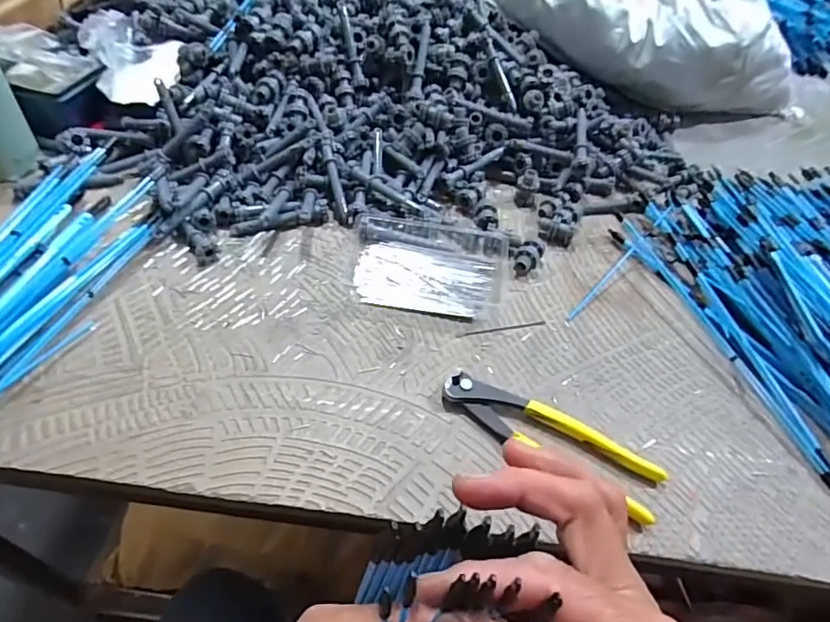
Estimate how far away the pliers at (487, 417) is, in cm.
38.7
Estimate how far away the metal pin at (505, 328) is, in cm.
46.3
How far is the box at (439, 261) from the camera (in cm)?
49.6
